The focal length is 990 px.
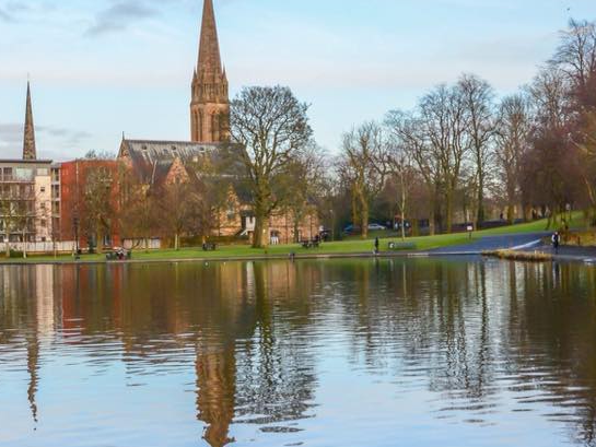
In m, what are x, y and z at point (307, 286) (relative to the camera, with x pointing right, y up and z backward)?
(0.40, -2.61, -40.91)

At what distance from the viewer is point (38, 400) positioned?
14119 millimetres

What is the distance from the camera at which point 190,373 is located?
1651 centimetres

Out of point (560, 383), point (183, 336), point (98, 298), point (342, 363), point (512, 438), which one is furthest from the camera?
point (98, 298)

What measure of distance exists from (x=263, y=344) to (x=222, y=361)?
8.32 feet

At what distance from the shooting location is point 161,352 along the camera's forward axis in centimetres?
1938

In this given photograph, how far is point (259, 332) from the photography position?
22838mm

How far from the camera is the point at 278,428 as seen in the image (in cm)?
1197

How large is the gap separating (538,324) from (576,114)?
182 feet

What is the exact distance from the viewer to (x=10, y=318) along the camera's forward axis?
2852 centimetres

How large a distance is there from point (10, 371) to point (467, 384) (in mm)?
7946

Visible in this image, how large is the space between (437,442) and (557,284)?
28311mm

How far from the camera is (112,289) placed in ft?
142

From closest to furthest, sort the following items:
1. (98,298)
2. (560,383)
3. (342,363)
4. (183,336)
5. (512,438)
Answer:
(512,438)
(560,383)
(342,363)
(183,336)
(98,298)

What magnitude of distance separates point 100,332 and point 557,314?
38.0 feet

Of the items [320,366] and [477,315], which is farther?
[477,315]

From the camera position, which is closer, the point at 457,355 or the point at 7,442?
the point at 7,442

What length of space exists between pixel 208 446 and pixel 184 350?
28.6 ft

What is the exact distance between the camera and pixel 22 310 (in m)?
31.3

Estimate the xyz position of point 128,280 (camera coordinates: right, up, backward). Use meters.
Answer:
(-8.93, -3.00, -51.92)

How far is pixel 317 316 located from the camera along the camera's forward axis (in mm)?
26904

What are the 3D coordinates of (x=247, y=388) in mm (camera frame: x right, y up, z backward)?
(-760, -2490, -14922)

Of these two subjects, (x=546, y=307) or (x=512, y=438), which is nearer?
(x=512, y=438)
